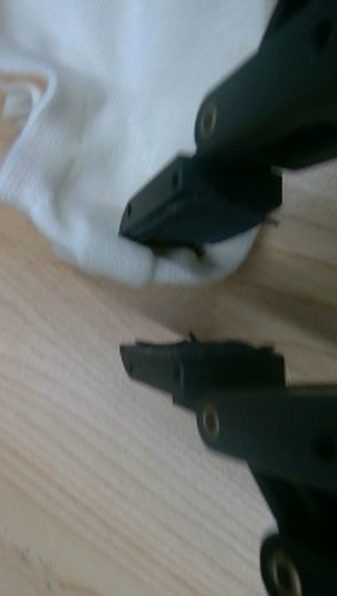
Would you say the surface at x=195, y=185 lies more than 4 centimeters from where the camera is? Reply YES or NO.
YES
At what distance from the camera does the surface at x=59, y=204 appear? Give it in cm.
around 10.7 centimeters
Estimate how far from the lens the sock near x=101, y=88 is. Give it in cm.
around 10.8 centimeters
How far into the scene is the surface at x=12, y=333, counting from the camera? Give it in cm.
around 13.4 centimeters
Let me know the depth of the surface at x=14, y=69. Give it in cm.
around 11.0 centimeters
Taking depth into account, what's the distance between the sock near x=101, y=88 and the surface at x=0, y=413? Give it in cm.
around 11.5 centimeters
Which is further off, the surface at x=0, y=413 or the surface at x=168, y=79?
the surface at x=0, y=413
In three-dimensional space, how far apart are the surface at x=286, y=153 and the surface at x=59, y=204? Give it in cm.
around 6.5 centimeters
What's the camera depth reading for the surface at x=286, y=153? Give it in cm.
around 6.9 centimeters
